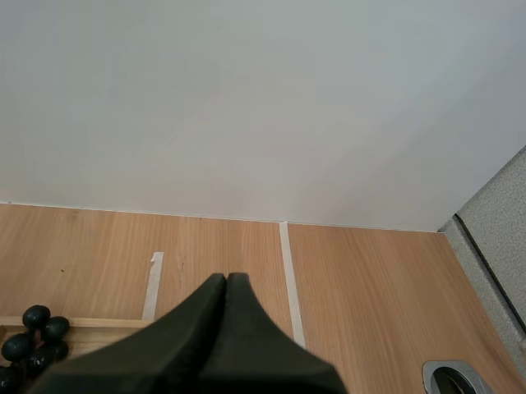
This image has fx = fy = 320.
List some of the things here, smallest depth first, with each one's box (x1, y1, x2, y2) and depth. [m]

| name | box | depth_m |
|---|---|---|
| black grape bunch | [0, 305, 70, 394] | 0.261 |
| wooden tray | [0, 317, 153, 365] | 0.306 |

